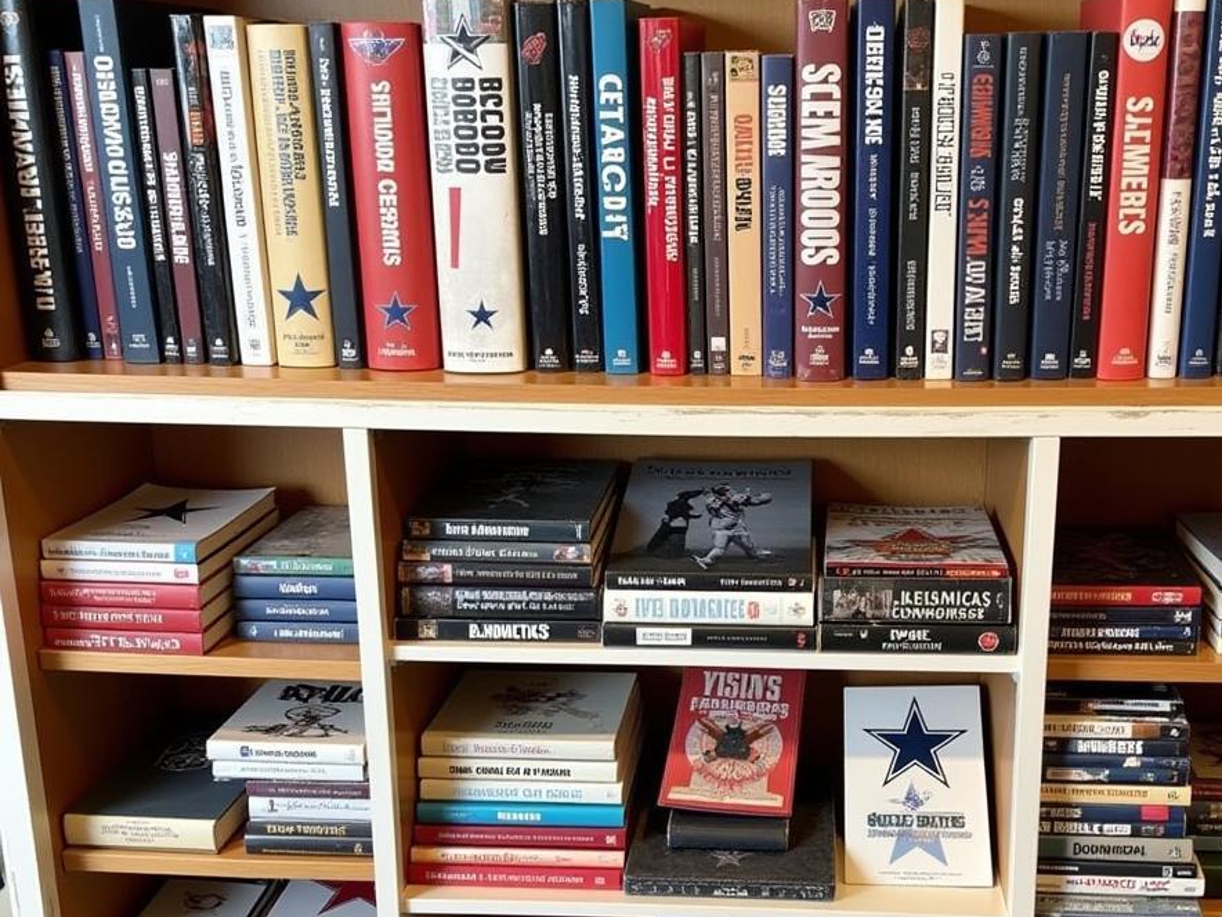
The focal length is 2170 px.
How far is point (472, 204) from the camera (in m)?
1.337
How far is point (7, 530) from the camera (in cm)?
138.2
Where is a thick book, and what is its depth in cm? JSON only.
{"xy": [821, 187], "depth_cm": 131.5}
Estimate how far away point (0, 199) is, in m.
1.347
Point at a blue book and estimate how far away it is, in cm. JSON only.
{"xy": [1211, 180], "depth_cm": 130.4}
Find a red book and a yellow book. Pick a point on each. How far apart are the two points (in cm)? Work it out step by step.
Red book: pixel (1132, 170), depth: about 130.2 cm
Yellow book: pixel (292, 194), depth: about 134.8 cm
Difference in the image plane: about 51.5 cm
Depth difference = 134.8 - 130.2 = 4.6 cm
Total distance = sqrt(difference in the image plane^2 + depth difference^2) = sqrt(51.5^2 + 4.6^2) = 51.7 cm
